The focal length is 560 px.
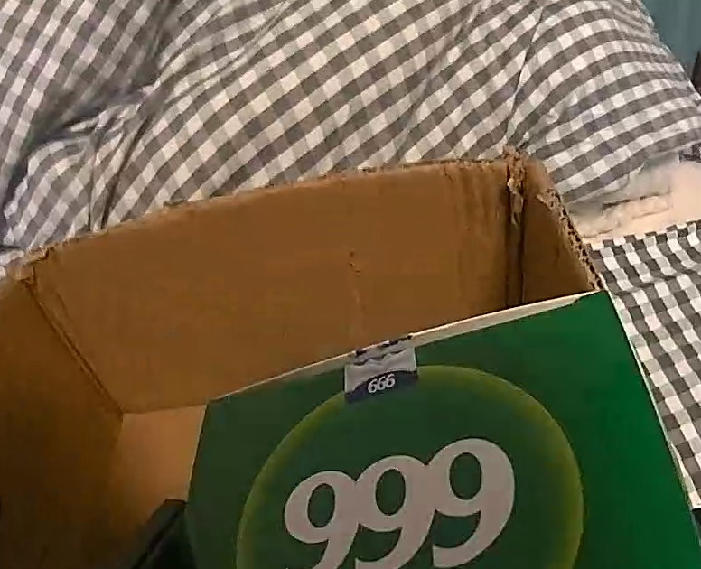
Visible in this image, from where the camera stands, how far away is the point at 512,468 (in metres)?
0.08

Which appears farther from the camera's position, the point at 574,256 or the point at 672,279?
the point at 672,279

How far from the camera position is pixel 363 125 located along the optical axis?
0.33 metres

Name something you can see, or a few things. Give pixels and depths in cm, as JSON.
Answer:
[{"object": "open cardboard box", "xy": [298, 273], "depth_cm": 28.3}]

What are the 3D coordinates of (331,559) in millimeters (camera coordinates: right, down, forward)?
(-4, 44, 82)

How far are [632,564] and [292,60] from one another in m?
0.31

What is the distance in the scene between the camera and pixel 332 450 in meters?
0.10

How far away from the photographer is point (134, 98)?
333 mm

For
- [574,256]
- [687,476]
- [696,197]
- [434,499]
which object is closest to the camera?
[434,499]

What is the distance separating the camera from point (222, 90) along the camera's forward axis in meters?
0.32

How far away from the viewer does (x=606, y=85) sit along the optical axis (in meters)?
0.35

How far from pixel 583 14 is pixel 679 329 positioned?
23.5 cm

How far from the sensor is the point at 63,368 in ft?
0.93

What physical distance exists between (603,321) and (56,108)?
346 mm

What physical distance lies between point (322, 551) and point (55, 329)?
254 mm

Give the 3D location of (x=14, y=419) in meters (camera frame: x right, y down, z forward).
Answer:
(-0.170, 0.060, 0.235)

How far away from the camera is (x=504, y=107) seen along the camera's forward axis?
351mm

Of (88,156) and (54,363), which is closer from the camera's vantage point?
(54,363)
